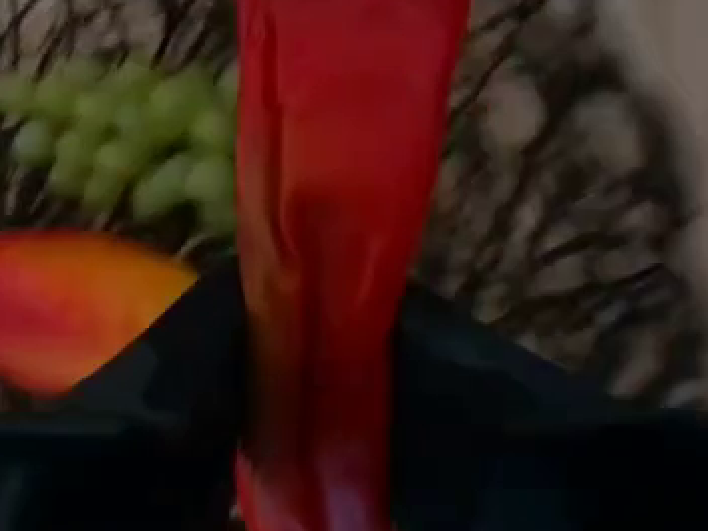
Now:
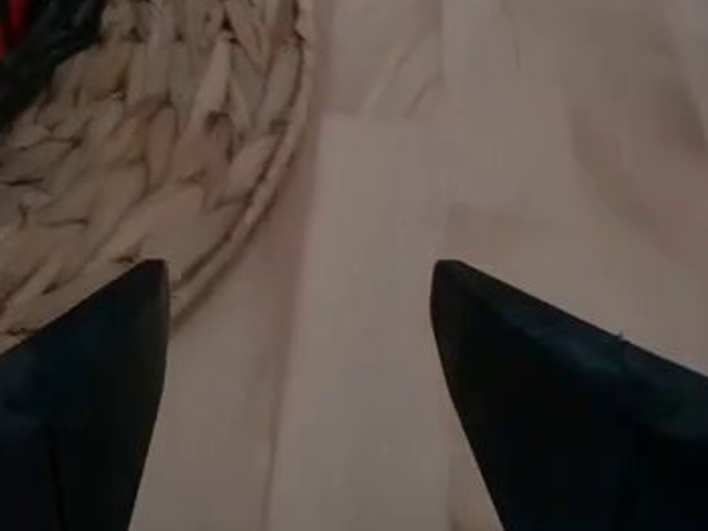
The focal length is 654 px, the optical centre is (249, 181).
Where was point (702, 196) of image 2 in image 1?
out of view
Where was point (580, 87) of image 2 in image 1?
out of view
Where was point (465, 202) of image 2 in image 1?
out of view
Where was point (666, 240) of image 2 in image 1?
out of view
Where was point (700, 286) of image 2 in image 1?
out of view
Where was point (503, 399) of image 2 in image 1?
on the gripper
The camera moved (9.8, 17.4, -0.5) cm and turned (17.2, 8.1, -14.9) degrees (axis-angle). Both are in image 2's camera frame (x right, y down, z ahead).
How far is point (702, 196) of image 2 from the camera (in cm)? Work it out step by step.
Same point in image 1: out of view, so can't triangulate
Depth by eye ≈ 22.6 cm
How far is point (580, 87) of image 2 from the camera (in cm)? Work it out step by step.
Same point in image 1: out of view, so can't triangulate
Depth by eye ≈ 25.7 cm
